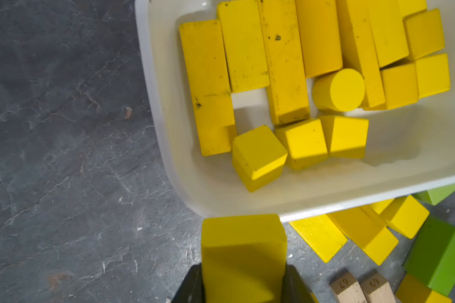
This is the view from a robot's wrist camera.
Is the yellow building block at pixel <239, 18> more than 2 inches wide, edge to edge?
No

